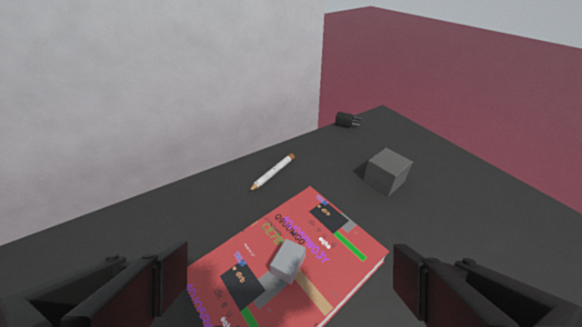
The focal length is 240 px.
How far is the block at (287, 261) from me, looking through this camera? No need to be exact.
The depth is 276 mm.
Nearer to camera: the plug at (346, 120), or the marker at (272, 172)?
That's the marker.
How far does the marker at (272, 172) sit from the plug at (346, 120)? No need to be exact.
Estimated: 224 mm.
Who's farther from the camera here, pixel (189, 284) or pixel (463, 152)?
The more distant is pixel (463, 152).
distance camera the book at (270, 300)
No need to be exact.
269 mm, roughly.
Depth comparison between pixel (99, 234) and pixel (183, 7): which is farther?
It would be pixel (183, 7).
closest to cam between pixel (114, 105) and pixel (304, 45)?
Pretty sure it's pixel (114, 105).
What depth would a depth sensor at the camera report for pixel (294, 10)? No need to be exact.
684 mm or so.
